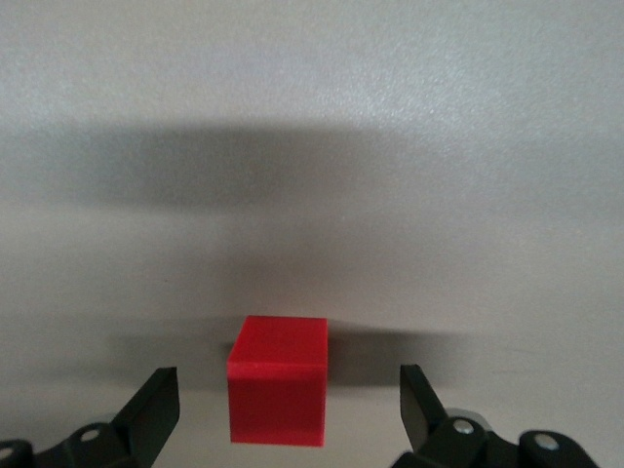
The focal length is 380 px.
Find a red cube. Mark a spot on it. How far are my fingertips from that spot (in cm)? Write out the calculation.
Where the fingertips would meet: pixel (289, 372), depth ~ 16.4 cm
Red cube: pixel (277, 392), depth ~ 13.2 cm
Ahead = object depth - fingertip depth = 13.2 - 16.4 = -3.2 cm
Right of the fingertips ~ -0.2 cm
Down from the fingertips ~ -0.5 cm
Straight-line distance = sqrt(ahead**2 + right**2 + down**2) = sqrt((-3.2)**2 + (-0.2)**2 + (-0.5)**2) = 3.2 cm
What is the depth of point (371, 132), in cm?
13.8
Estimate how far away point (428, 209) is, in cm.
14.5
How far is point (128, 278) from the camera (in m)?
0.158
